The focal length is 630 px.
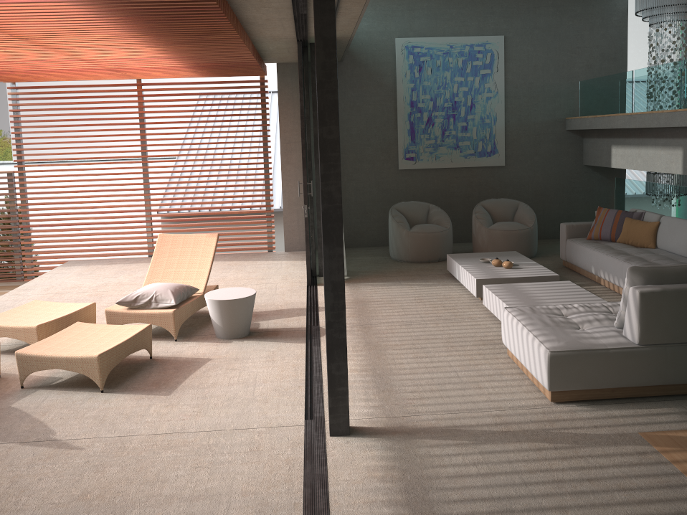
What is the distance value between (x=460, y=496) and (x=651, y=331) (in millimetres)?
1819

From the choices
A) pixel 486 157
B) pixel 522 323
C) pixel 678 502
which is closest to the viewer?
pixel 678 502

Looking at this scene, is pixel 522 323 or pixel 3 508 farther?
pixel 522 323

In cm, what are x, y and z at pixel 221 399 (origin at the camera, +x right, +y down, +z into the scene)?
(-86, 99, 457)

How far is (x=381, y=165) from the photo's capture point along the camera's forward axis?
1000 centimetres

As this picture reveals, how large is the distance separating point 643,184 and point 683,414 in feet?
20.2

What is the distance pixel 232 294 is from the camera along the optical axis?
5.91 m

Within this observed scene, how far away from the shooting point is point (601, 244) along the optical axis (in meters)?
7.57

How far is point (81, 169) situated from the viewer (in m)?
9.82

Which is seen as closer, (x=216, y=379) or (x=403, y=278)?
(x=216, y=379)

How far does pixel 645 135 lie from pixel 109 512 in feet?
25.2

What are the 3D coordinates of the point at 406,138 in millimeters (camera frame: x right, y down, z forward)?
(995, -1880, 9915)

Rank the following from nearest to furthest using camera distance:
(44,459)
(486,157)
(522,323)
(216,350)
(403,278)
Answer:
(44,459) < (522,323) < (216,350) < (403,278) < (486,157)

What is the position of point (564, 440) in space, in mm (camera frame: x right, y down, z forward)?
(1283, 1052, 3763)

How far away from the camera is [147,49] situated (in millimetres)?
6474

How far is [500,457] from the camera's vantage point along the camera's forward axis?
359 cm

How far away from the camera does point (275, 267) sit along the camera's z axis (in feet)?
29.6

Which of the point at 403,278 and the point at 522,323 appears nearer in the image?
the point at 522,323

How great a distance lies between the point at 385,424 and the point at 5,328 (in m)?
3.56

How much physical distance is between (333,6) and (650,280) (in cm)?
272

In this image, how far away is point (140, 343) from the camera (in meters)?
5.25

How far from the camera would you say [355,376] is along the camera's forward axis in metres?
4.85

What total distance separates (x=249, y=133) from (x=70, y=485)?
1313 centimetres
